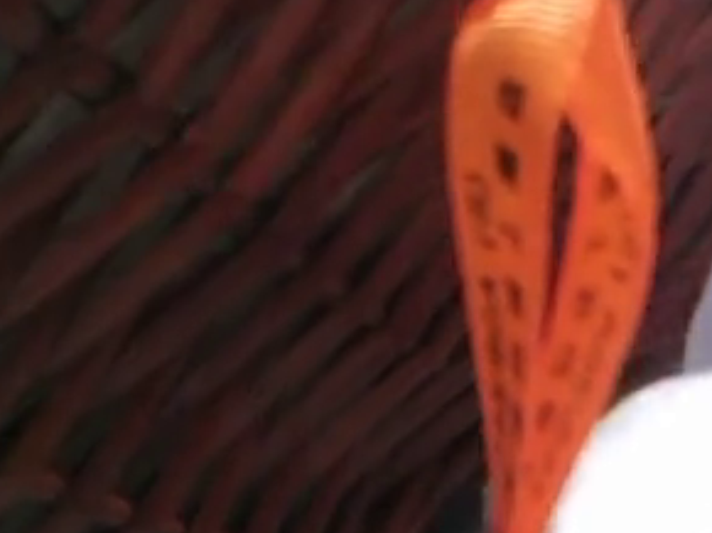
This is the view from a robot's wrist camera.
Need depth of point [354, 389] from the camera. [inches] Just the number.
8.3
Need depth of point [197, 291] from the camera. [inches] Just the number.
6.9
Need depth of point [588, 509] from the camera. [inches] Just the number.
3.9
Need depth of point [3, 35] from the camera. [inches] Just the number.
5.2
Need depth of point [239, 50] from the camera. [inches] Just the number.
6.0
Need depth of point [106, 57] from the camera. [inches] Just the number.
5.6
